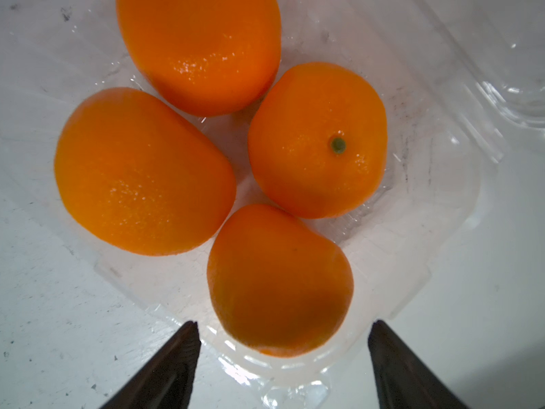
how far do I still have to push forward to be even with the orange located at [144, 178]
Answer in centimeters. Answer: 1.8 cm.
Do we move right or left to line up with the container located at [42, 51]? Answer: Left.
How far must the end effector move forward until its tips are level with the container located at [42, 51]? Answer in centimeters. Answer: 10.1 cm.
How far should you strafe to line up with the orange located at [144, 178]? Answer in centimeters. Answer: Left: 5.4 cm.
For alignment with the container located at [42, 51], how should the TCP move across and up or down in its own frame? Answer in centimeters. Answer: Left: 15.2 cm and up: 10.2 cm.
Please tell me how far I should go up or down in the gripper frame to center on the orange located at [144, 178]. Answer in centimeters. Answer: Up: 5.7 cm.
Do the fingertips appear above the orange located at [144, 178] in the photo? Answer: No.
